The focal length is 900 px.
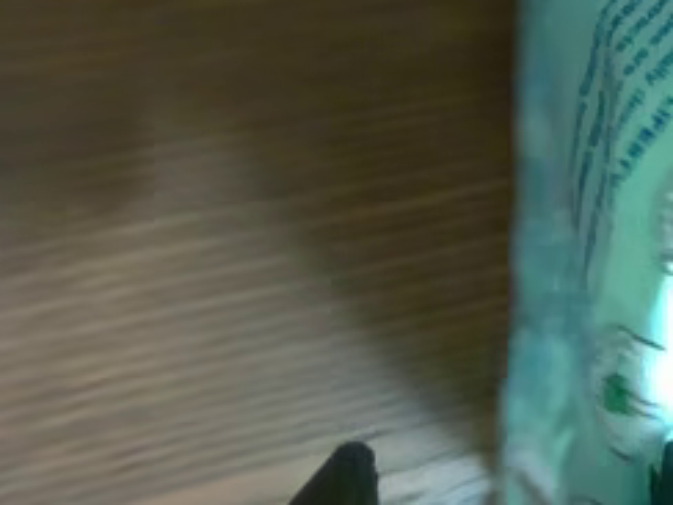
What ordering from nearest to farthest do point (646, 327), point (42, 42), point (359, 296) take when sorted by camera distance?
1. point (646, 327)
2. point (42, 42)
3. point (359, 296)

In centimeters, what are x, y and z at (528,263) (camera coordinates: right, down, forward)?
(2.9, 0.2, 13.3)

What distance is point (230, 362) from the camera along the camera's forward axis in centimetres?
13.6

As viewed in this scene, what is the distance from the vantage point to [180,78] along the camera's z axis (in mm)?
119

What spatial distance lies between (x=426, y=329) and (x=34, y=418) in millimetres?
56

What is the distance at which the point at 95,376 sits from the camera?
0.132 metres

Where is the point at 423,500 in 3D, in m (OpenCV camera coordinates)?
(0.015, 0.041, 0.152)

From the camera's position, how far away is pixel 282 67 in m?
0.121

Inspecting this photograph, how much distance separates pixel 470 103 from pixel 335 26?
0.91 inches

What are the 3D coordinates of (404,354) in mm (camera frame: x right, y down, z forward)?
(11, 16, 142)

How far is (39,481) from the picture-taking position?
136mm

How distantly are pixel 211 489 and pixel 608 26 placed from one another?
9.1 cm

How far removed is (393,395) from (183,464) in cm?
3.2

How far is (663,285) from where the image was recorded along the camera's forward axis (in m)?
0.085

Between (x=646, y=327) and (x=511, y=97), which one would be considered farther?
(x=511, y=97)

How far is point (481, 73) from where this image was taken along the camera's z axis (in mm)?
128

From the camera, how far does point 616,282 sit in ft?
0.289

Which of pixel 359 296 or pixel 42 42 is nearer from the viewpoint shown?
pixel 42 42

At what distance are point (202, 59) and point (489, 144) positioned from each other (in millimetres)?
43

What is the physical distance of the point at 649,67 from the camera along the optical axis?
86mm

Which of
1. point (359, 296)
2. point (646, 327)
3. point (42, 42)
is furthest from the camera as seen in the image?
point (359, 296)

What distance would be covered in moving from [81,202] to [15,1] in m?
0.026
